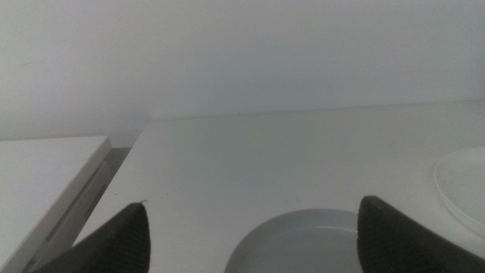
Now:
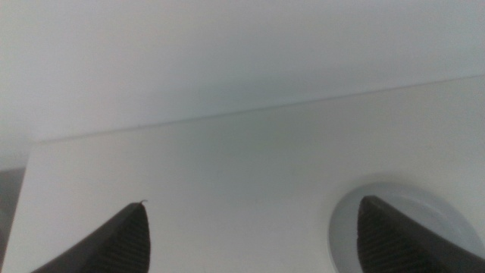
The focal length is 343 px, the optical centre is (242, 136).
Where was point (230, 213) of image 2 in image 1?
[323, 165]
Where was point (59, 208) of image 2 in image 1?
[163, 154]
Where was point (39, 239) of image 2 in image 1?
[142, 170]
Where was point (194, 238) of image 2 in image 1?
[285, 178]
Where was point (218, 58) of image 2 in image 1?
[317, 41]
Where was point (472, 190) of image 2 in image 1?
out of view
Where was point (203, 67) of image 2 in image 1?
[302, 50]
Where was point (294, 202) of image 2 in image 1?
[392, 162]
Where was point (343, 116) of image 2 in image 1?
[441, 112]
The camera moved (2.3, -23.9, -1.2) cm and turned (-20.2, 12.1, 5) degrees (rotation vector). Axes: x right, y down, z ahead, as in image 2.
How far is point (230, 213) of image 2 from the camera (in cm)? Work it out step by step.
In image 1: (323, 165)
Lens distortion: small
Corrected for the turn = (323, 165) rotated by (20.2, -12.1, -5) degrees = (247, 38)
Parallax in y = 38 - 213 = -175 px
Pixels from centre = 38 - 136 = -98 px
Depth = (focal length * move down - pixels from centre * move ahead) / parallax = (343 * (-23.9) - (-98) * (-1.2)) / (-175) = (-8197.7 - 117.6) / (-175) = -8315.3 / (-175) = 47.5 cm
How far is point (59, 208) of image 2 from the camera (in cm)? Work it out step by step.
In image 1: (163, 154)
Lens distortion: small
Corrected for the turn = (163, 154) rotated by (20.2, -12.1, -5) degrees = (72, 37)
Parallax in y = 37 - 208 = -171 px
Pixels from centre = 37 - 136 = -99 px
Depth = (focal length * move down - pixels from centre * move ahead) / parallax = (343 * (-23.9) - (-99) * (-1.2)) / (-171) = (-8197.7 - 118.8) / (-171) = -8316.5 / (-171) = 48.6 cm
